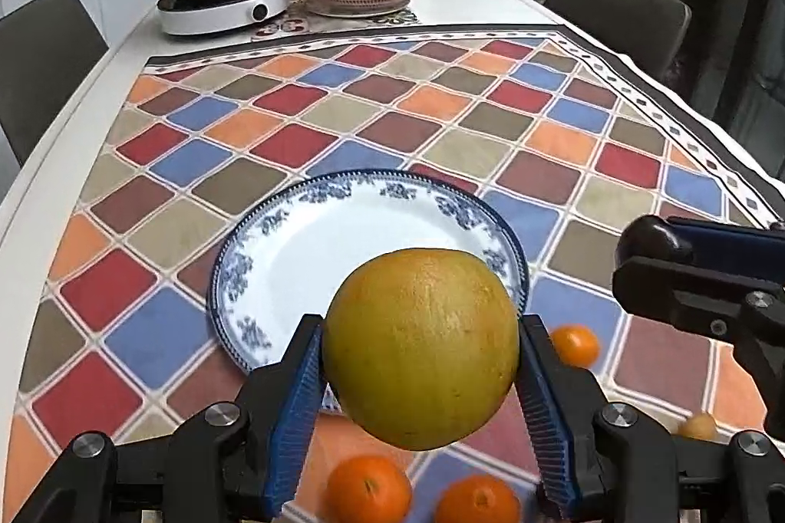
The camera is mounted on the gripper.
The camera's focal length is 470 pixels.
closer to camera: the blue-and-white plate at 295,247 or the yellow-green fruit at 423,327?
Pretty sure it's the yellow-green fruit.
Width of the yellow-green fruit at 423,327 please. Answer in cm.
Close to 4 cm.
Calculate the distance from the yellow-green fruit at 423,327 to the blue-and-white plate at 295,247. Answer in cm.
It comes to 26 cm.
